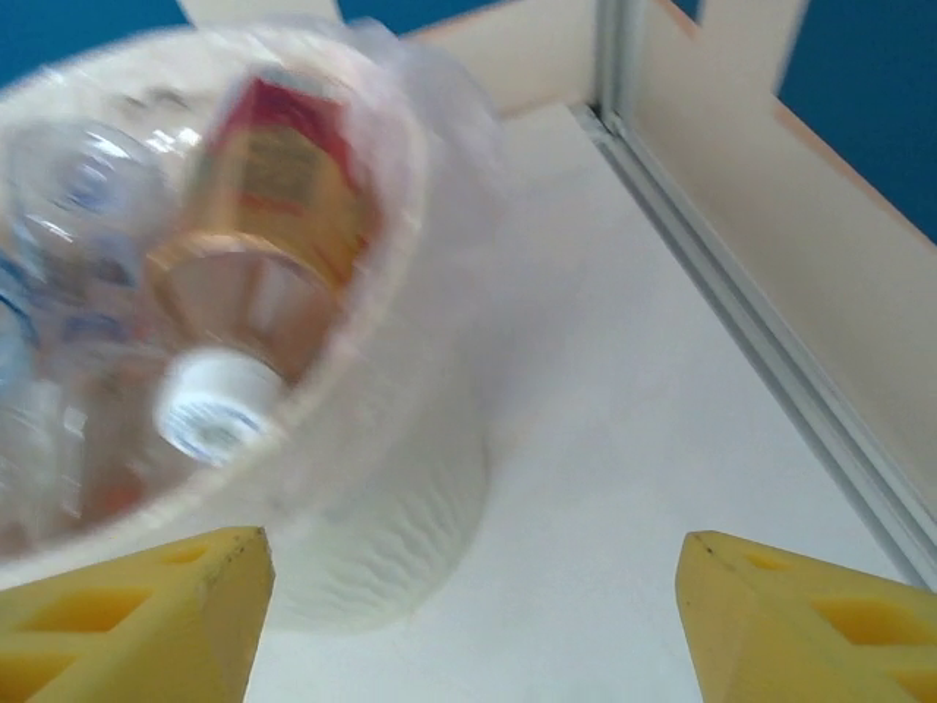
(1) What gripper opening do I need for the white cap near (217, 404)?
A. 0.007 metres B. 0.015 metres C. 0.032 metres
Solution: C
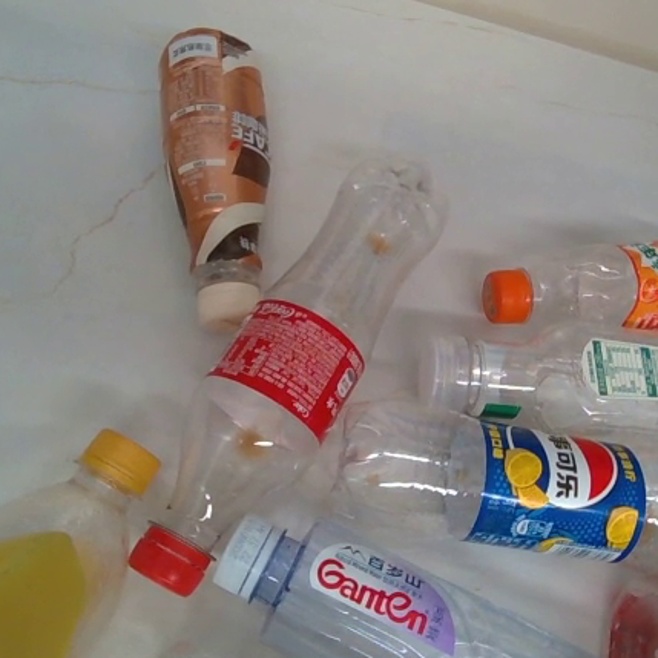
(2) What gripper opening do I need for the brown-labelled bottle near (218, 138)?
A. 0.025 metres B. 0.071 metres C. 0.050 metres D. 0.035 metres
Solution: C
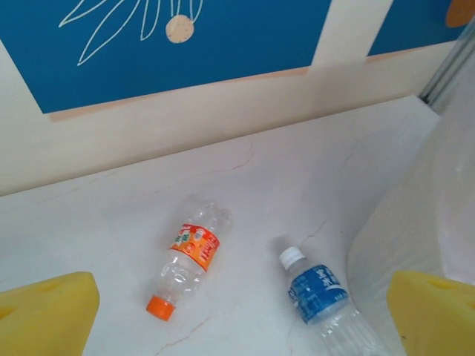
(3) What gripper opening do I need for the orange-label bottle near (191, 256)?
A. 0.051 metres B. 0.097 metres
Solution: A
